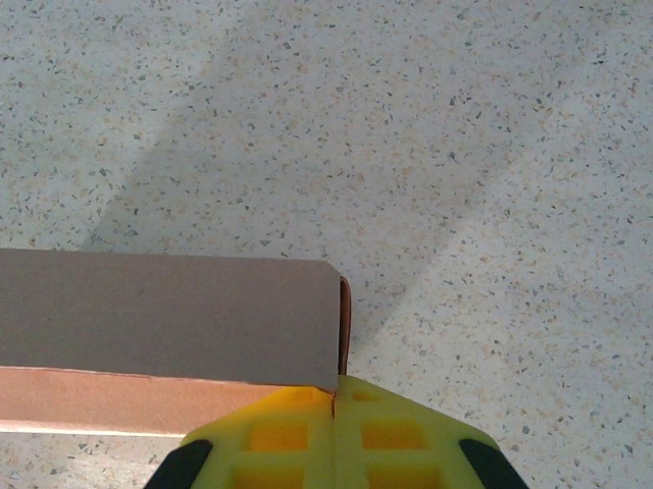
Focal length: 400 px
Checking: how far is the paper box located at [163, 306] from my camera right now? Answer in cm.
I'd say 9.3 centimeters.

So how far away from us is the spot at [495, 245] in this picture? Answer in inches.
It's roughly 8.2 inches from the lens.

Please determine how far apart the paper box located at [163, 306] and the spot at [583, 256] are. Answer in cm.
Somewhere around 20.7 centimeters.

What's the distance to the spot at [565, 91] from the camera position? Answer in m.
Somewhere near 0.221 meters.

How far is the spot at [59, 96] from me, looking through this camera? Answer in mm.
223 millimeters from the camera.

